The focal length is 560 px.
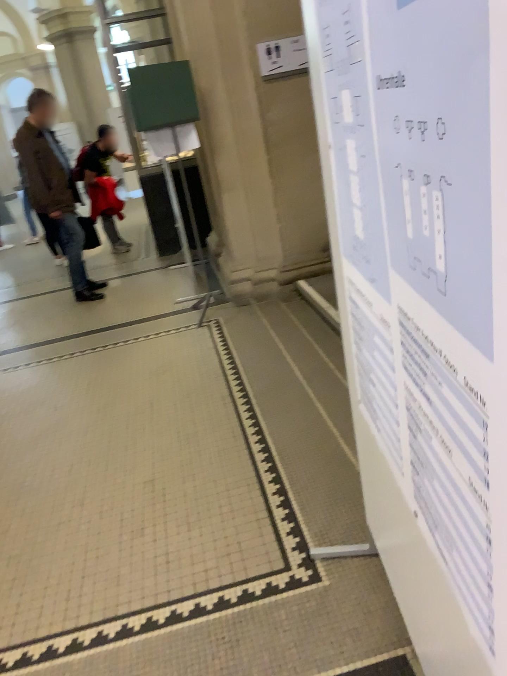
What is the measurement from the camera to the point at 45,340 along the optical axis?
4.52 m

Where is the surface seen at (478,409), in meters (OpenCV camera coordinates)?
(0.25, 0.08, 0.62)

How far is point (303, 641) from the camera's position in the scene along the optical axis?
1.63 metres

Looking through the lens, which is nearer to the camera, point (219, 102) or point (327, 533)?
point (327, 533)

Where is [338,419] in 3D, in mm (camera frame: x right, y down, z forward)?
(405, 406, 2729)

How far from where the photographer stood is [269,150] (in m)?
4.14

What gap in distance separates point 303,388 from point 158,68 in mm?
2463

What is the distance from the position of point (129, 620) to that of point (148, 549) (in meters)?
0.32

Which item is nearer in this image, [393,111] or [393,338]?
[393,111]

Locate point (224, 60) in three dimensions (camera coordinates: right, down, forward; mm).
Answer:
(-213, -1951, 3992)

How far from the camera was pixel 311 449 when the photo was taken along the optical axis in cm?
252

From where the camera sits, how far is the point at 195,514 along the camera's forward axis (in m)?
2.24

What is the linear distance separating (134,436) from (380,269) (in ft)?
7.18

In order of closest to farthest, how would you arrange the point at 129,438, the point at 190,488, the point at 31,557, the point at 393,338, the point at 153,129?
1. the point at 393,338
2. the point at 31,557
3. the point at 190,488
4. the point at 129,438
5. the point at 153,129

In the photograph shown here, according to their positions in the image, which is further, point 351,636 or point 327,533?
point 327,533

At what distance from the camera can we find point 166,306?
4809mm

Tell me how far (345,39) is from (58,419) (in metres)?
2.83

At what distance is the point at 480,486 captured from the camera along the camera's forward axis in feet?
2.17

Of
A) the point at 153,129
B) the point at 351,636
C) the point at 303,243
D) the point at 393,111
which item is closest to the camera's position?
the point at 393,111

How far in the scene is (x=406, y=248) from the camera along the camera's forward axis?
793 millimetres

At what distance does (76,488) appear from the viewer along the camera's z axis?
101 inches

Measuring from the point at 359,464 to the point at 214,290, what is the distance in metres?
3.40

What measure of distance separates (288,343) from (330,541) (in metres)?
1.83
